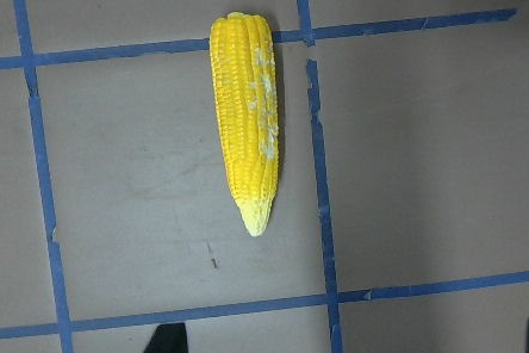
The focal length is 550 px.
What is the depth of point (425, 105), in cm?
49.5
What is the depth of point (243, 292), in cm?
50.5
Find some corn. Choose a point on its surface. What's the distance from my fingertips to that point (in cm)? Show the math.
Where the fingertips would meet: at (352, 333), depth ≈ 16.0 cm
Corn: at (241, 37), depth ≈ 43.9 cm
Forward = object depth − fingertip depth = 43.9 − 16.0 = 27.9 cm
Right of the fingertips ≈ -6.8 cm
Down from the fingertips ≈ -13.4 cm
Straight-line distance = √(forward² + right² + down²) = √(27.9² + (-6.8)² + (-13.4)²) = 31.7 cm
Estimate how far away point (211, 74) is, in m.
0.49
